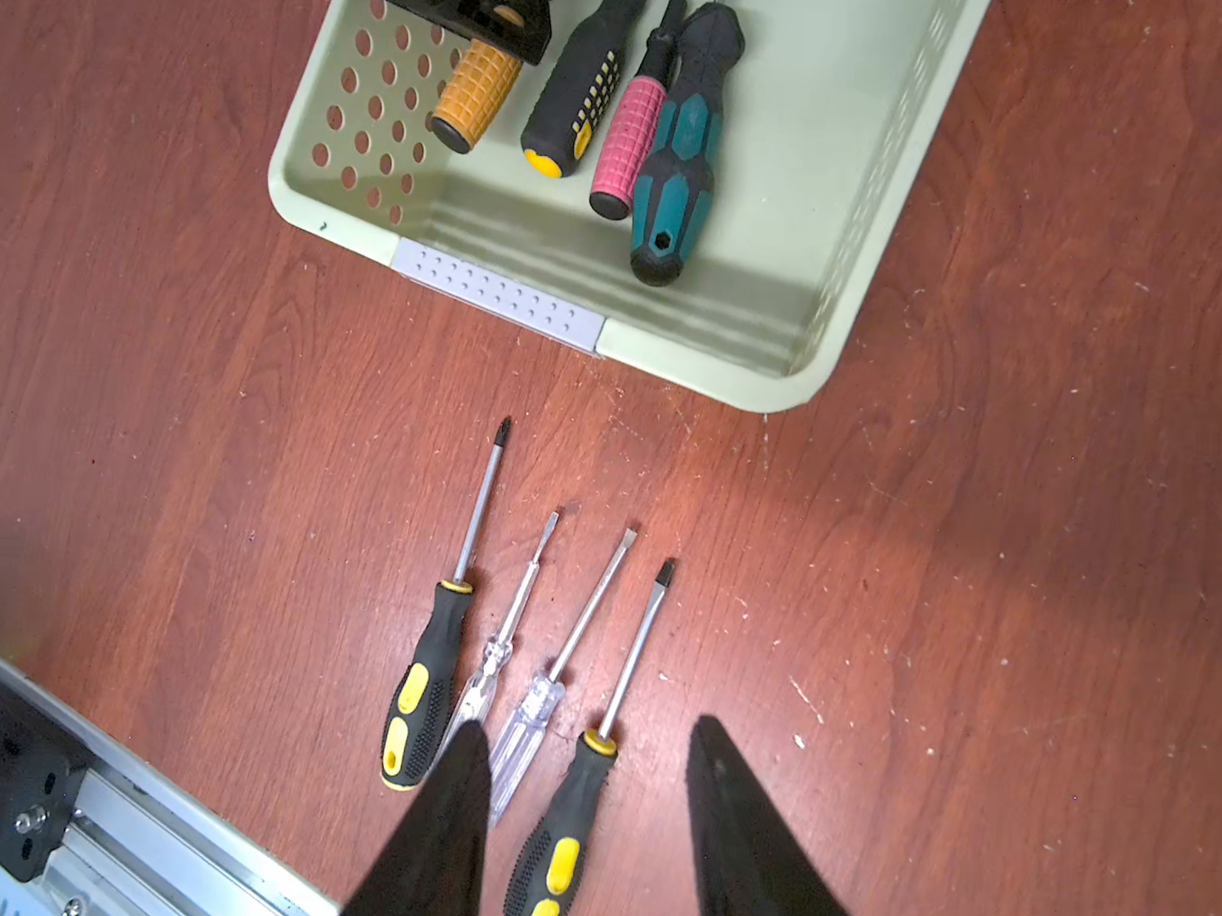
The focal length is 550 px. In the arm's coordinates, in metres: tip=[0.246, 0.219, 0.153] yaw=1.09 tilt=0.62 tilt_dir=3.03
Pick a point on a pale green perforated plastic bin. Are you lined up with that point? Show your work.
Pale green perforated plastic bin: at (857, 28)
Going straight down, the gripper lands at: (676, 602)
Error right in the picture ~ 0.082 m
Error up in the picture ~ 0.227 m
Picture right, in the arm's axes = (cos(yaw), sin(yaw)) = (cos(1.09), sin(1.09)) = (0.462, 0.887)
Picture up, in the arm's axes = (-sin(yaw), cos(yaw)) = (-0.887, 0.462)
Move = error right * picture right + error up * picture up = 0.082 * (0.462, 0.887) + 0.227 * (-0.887, 0.462) = (-0.163, 0.178) m
Target = tip + move = (0.246, 0.219) + (-0.163, 0.178) = (0.083, 0.397) m
Distance to move = sqrt((-0.163)**2 + 0.178**2) = 0.241 m
Lined up (within 0.02 m)? 0.241 >= 0.02, so no
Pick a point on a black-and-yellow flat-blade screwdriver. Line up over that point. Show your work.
Black-and-yellow flat-blade screwdriver: at (574, 99)
Going straight down, the gripper lands at: (676, 602)
Error right in the picture ~ -0.037 m
Error up in the picture ~ 0.205 m
Picture right, in the arm's axes = (cos(yaw), sin(yaw)) = (cos(1.09), sin(1.09)) = (0.462, 0.887)
Picture up, in the arm's axes = (-sin(yaw), cos(yaw)) = (-0.887, 0.462)
Move = error right * picture right + error up * picture up = -0.037 * (0.462, 0.887) + 0.205 * (-0.887, 0.462) = (-0.199, 0.062) m
Target = tip + move = (0.246, 0.219) + (-0.199, 0.062) = (0.047, 0.281) m
Distance to move = sqrt((-0.199)**2 + 0.062**2) = 0.208 m
Lined up before the move (within 0.02 m)? 0.208 >= 0.02, so no
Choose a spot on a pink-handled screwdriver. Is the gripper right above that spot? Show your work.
Pink-handled screwdriver: at (628, 144)
Going straight down, the gripper lands at: (676, 602)
Error right in the picture ~ -0.014 m
Error up in the picture ~ 0.183 m
Picture right, in the arm's axes = (cos(yaw), sin(yaw)) = (cos(1.09), sin(1.09)) = (0.462, 0.887)
Picture up, in the arm's axes = (-sin(yaw), cos(yaw)) = (-0.887, 0.462)
Move = error right * picture right + error up * picture up = -0.014 * (0.462, 0.887) + 0.183 * (-0.887, 0.462) = (-0.169, 0.072) m
Target = tip + move = (0.246, 0.219) + (-0.169, 0.072) = (0.077, 0.291) m
Distance to move = sqrt((-0.169)**2 + 0.072**2) = 0.184 m
Lined up (within 0.02 m)? 0.184 >= 0.02, so no
